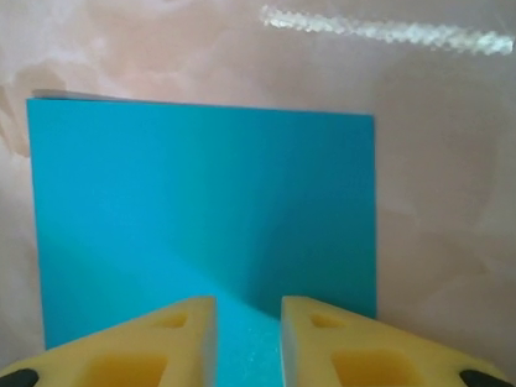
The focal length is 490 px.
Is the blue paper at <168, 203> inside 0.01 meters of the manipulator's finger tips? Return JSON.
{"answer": false}
